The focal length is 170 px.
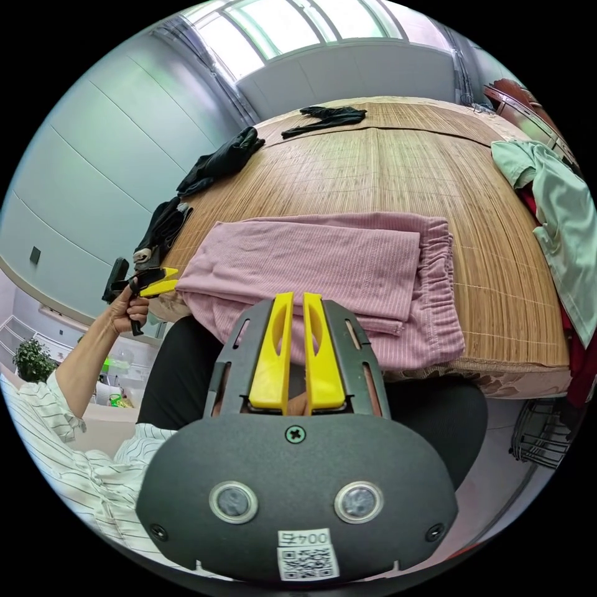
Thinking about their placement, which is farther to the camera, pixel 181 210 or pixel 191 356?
pixel 181 210

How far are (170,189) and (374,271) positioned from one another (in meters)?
2.302

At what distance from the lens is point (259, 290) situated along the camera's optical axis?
1.049 ft

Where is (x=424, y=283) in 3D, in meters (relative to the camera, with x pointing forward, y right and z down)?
(0.220, 0.187, -0.028)

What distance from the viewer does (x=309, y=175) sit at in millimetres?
483

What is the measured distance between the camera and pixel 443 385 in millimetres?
206

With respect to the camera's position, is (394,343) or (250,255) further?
(250,255)

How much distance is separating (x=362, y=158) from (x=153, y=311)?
119.4 cm

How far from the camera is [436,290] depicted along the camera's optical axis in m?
0.199

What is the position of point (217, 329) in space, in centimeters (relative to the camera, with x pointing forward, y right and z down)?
(36.3, -18.5, 6.0)

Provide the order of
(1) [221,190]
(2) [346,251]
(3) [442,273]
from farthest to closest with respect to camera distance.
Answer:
(1) [221,190]
(2) [346,251]
(3) [442,273]

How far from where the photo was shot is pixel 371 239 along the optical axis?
0.274 meters

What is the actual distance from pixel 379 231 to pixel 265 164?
0.698 meters

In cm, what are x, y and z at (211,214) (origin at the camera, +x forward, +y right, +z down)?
(63.6, -38.1, -38.1)

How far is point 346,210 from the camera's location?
0.373 metres

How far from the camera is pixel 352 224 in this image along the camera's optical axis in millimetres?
322

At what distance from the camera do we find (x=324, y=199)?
41.2 cm

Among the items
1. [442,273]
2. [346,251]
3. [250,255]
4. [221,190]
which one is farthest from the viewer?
[221,190]

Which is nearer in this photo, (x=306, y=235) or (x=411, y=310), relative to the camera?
(x=411, y=310)

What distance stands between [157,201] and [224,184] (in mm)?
1384

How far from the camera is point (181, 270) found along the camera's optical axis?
1.829 ft

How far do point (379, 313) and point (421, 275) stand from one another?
9.5cm

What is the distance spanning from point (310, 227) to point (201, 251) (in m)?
0.349
